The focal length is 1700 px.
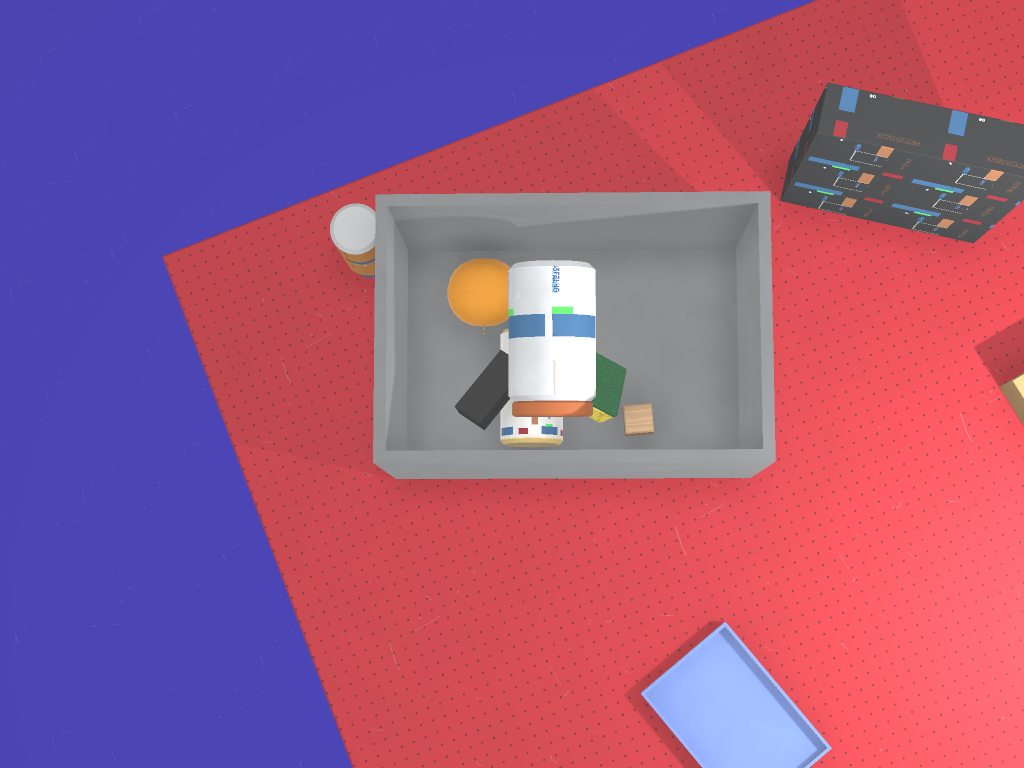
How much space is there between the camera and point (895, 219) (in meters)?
1.819

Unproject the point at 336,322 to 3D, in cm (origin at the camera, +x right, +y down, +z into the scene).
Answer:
(-19.1, -6.7, 185.4)

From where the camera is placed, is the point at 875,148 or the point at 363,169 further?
the point at 363,169

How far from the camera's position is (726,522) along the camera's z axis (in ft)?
5.950

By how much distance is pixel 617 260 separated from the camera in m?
1.850

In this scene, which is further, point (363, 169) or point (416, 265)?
point (363, 169)

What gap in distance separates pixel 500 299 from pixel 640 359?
17.3 cm

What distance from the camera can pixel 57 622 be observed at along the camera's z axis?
273.2cm

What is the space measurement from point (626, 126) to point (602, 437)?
1.132ft

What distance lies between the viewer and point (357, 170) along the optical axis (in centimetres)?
281.0

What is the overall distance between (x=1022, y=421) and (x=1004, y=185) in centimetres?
31.5

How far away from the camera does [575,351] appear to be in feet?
5.413

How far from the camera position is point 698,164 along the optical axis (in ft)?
6.114

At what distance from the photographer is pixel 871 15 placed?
1879 mm

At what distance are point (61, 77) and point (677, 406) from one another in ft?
4.858

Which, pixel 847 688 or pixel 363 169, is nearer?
pixel 847 688

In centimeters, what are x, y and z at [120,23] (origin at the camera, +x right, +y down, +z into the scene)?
(-65.7, -60.5, 285.5)
